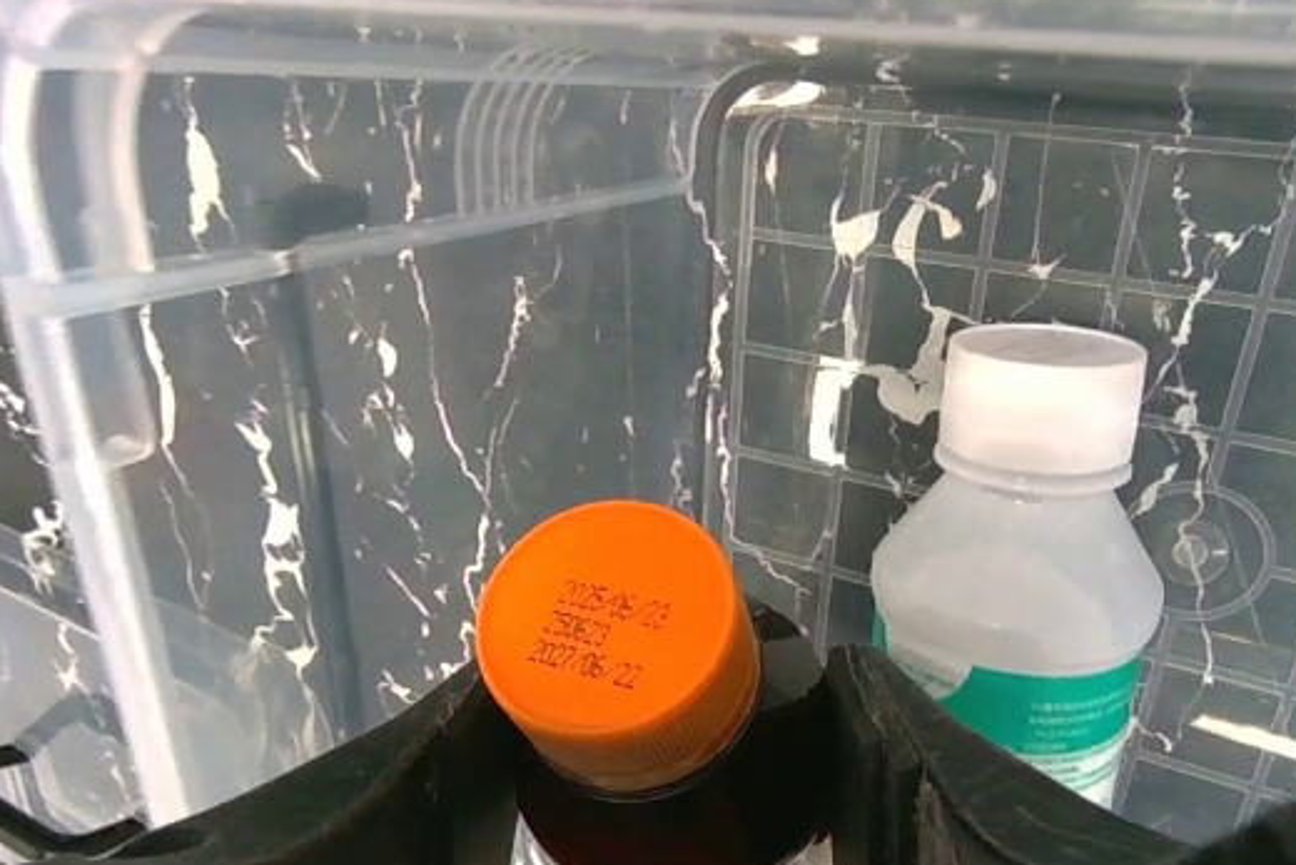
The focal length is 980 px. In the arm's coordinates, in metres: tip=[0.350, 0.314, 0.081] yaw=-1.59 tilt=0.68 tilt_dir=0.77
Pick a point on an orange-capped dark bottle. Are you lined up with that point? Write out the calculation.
Orange-capped dark bottle: pixel (664, 694)
Where the gripper would land if lowered vertically: (681, 663)
Offset right in the picture ≈ 0.022 m
Offset up in the picture ≈ 0.022 m (measured in the arm's xy plane; from this camera angle, the point appears below the landing spot)
Picture right, in the arm's axes = (cos(yaw), sin(yaw)) = (cos(-1.59), sin(-1.59)) = (-0.019, -1.000)
Picture up, in the arm's axes = (-sin(yaw), cos(yaw)) = (1.000, -0.019)
Move = offset right × picture right + offset up × picture up = 0.022 × (-0.019, -1.000) + 0.022 × (1.000, -0.019) = (0.022, -0.022) m
Target = tip + move = (0.350, 0.314) + (0.022, -0.022) = (0.372, 0.292) m
Length of the move = √(0.022² + (-0.022)²) = 0.031 m
Lined up (within 0.02 m)? 0.031 ≥ 0.02, so no
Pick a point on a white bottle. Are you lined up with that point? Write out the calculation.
White bottle: pixel (1018, 592)
Where the gripper would land if lowered vertically: (681, 663)
Offset right in the picture ≈ 0.044 m
Offset up in the picture ≈ 0.014 m
Picture right, in the arm's axes = (cos(yaw), sin(yaw)) = (cos(-1.59), sin(-1.59)) = (-0.019, -1.000)
Picture up, in the arm's axes = (-sin(yaw), cos(yaw)) = (1.000, -0.019)
Move = offset right × picture right + offset up × picture up = 0.044 × (-0.019, -1.000) + 0.014 × (1.000, -0.019) = (0.013, -0.044) m
Target = tip + move = (0.350, 0.314) + (0.013, -0.044) = (0.363, 0.270) m
Length of the move = √(0.013² + (-0.044)²) = 0.046 m
Lined up (within 0.02 m)? 0.046 ≥ 0.02, so no
